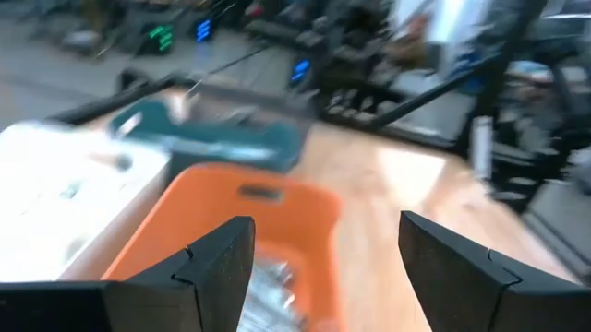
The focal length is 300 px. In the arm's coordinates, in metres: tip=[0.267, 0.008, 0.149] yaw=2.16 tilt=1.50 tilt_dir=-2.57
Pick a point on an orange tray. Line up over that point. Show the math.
Orange tray: pixel (218, 192)
Going straight down, the gripper lands: below the picture
Gap right in the picture ≈ -0.072 m
Gap up in the picture ≈ 0.165 m
Picture right, in the arm's axes = (cos(yaw), sin(yaw)) = (cos(2.16), sin(2.16)) = (-0.556, 0.831)
Picture up, in the arm's axes = (-sin(yaw), cos(yaw)) = (-0.831, -0.556)
Move = gap right * picture right + gap up * picture up = -0.072 * (-0.556, 0.831) + 0.165 * (-0.831, -0.556) = (-0.097, -0.152) m
Goal = tip + move = (0.267, 0.008) + (-0.097, -0.152) = (0.170, -0.144) m
Length of the move = sqrt((-0.097)^2 + (-0.152)^2) = 0.180 m
Lined up before the move (within 0.02 m)? 0.180 >= 0.02, so no
